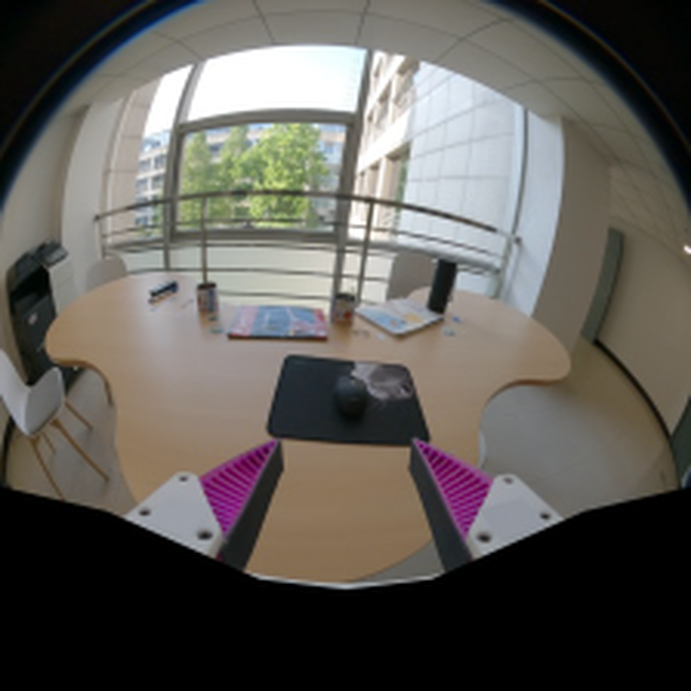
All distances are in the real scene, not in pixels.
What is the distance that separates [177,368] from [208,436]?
228 millimetres

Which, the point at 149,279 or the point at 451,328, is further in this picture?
the point at 149,279

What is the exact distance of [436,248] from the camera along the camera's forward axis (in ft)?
7.114

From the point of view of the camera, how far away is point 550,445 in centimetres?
143.7

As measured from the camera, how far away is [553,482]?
1149 mm

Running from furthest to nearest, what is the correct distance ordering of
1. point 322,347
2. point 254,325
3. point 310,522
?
1. point 254,325
2. point 322,347
3. point 310,522

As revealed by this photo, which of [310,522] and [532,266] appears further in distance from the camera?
[532,266]

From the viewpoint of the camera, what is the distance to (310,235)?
1.995m

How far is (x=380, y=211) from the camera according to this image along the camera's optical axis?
1.889 m

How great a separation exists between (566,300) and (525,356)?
68.46 inches

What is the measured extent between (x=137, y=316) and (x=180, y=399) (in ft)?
1.677

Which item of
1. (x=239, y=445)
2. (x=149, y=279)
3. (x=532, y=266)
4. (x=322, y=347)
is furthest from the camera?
(x=532, y=266)

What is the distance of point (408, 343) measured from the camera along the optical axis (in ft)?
2.521

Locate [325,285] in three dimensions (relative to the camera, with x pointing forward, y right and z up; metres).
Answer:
(2.190, -0.169, 0.489)

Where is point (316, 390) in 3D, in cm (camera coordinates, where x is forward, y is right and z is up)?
(54.7, -6.1, -9.3)

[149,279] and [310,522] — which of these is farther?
[149,279]

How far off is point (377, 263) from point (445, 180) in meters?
1.818

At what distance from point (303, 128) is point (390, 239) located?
3.847 ft

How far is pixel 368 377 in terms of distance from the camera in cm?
60.4

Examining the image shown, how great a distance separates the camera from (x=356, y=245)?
2040 mm

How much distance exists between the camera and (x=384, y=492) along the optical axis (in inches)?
14.33

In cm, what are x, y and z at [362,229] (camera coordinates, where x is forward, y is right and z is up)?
(197.5, 12.8, 89.5)

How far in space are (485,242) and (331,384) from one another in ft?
7.494
